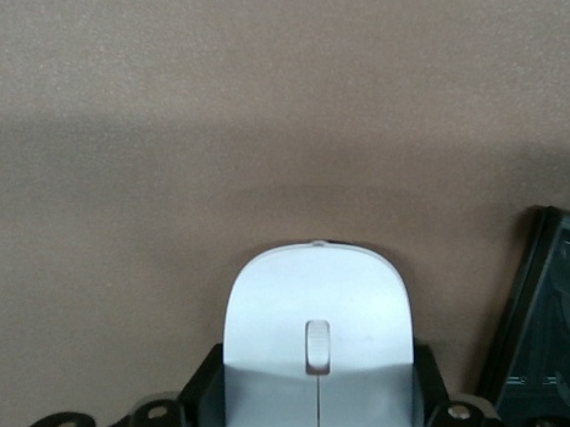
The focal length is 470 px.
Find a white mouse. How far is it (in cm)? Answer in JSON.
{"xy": [320, 304], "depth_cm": 13.8}
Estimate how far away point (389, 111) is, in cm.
14.0
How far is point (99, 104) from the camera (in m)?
0.14
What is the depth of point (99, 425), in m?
0.16
